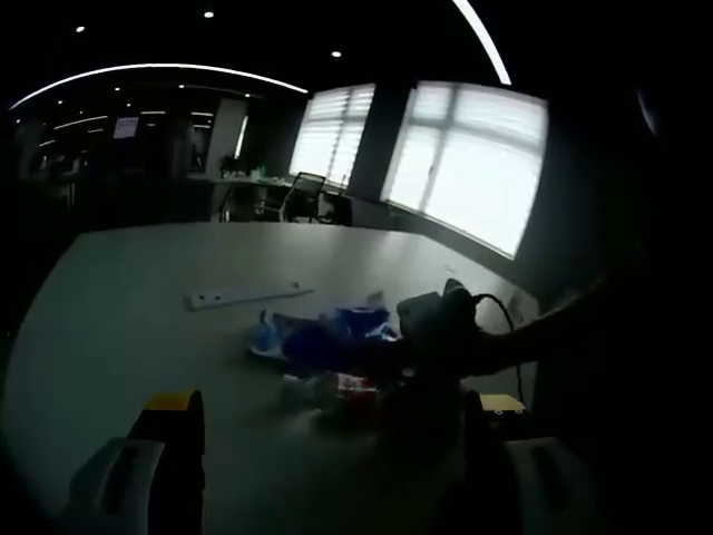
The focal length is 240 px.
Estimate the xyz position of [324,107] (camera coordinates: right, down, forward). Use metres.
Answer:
(-0.364, -3.277, 3.497)

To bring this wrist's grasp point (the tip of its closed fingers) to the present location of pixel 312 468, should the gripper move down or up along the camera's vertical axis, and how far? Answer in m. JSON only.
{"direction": "down", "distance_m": 0.157}

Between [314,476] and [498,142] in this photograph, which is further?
[498,142]

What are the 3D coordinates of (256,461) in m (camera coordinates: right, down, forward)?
(-0.097, 0.197, 0.193)

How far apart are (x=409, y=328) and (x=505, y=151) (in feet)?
8.15

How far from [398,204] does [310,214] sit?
112.4 cm

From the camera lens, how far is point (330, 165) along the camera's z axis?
3.60 meters

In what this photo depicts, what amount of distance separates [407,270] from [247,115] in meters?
5.37

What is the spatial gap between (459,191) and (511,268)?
0.97 metres

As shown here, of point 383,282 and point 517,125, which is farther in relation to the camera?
point 517,125

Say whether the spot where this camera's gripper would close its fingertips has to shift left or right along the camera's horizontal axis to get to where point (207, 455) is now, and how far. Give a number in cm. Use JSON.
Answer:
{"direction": "left", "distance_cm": 14.9}

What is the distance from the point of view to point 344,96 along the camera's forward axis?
312.0 centimetres

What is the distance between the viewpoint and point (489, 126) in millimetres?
1699

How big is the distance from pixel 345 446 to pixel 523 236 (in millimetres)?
2264

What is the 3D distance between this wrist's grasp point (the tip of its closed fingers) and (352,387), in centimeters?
16.6

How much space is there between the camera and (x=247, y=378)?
0.29 metres

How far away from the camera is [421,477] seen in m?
0.21

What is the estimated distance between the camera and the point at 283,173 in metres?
4.32

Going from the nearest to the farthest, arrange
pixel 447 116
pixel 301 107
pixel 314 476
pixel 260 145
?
pixel 314 476 → pixel 447 116 → pixel 301 107 → pixel 260 145

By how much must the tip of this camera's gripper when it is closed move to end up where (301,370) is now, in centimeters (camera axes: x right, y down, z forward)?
(-6.2, 8.0, 21.0)

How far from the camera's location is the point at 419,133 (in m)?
2.38

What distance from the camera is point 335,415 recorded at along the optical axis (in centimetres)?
27.8

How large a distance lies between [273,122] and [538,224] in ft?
17.76

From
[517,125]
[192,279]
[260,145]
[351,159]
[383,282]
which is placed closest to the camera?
[192,279]

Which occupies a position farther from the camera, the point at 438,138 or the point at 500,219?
the point at 438,138

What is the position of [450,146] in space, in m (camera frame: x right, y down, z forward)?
(1.188, -1.532, 2.121)

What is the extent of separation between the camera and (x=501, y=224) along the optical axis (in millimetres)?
1851
